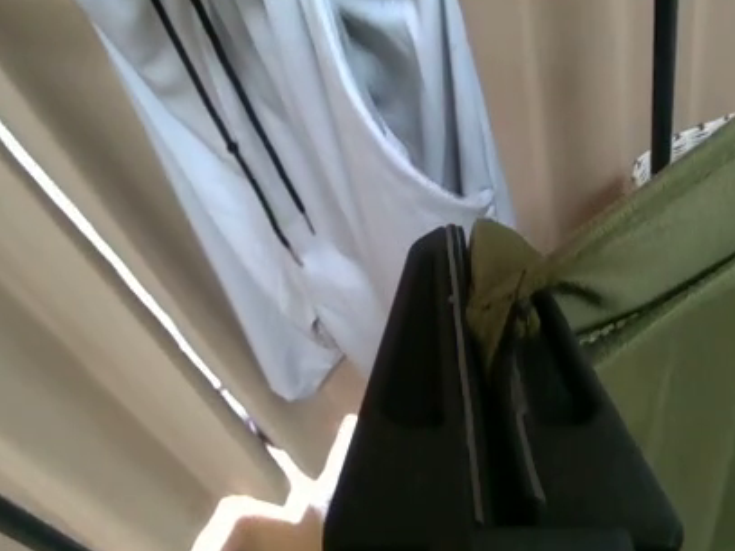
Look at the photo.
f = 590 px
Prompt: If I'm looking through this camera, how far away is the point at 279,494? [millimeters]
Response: Somewhere near 1042 mm.

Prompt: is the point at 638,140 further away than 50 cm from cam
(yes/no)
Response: Yes.

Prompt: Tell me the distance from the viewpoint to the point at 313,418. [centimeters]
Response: Close to 96 cm.

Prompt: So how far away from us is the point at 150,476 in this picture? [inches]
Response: Its depth is about 35 in.

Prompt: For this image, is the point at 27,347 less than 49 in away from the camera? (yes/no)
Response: Yes.

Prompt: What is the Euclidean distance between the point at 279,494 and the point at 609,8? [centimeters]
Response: Around 93 cm, point to point.

